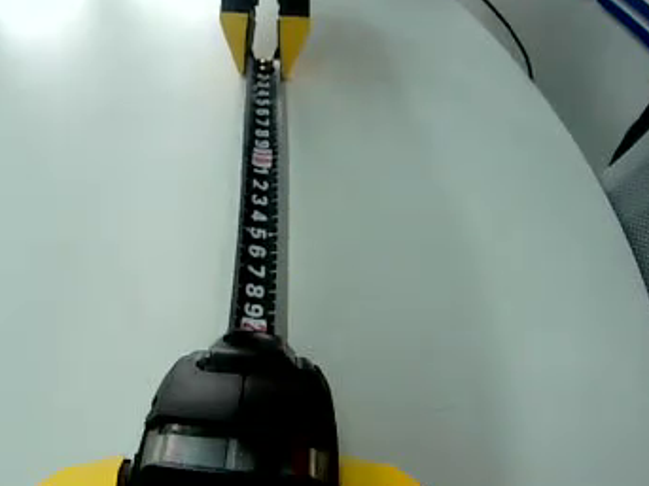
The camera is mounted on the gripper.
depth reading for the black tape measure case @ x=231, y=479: 0.06 m
